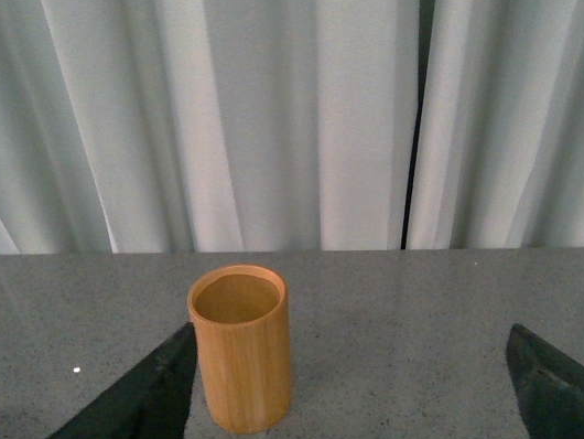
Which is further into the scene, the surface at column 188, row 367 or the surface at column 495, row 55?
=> the surface at column 495, row 55
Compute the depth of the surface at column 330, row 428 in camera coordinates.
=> 38.5cm
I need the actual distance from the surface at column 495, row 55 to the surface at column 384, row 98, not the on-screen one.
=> 14.8cm
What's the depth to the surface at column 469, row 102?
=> 54.6cm
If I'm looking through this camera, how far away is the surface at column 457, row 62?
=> 50.5cm
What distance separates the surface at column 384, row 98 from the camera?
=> 53.9cm
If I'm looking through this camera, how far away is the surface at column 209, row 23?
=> 49.2cm
